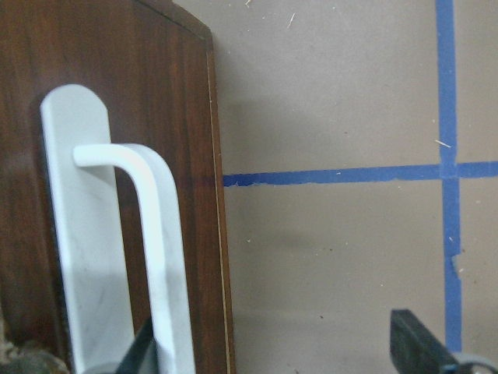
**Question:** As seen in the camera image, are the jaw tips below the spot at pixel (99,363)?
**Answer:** no

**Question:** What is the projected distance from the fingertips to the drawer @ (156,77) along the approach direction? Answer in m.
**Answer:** 0.054

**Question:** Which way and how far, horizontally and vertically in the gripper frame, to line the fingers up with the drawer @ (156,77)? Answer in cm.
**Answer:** left by 6.5; up by 11.6

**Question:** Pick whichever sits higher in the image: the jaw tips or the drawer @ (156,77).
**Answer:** the drawer @ (156,77)

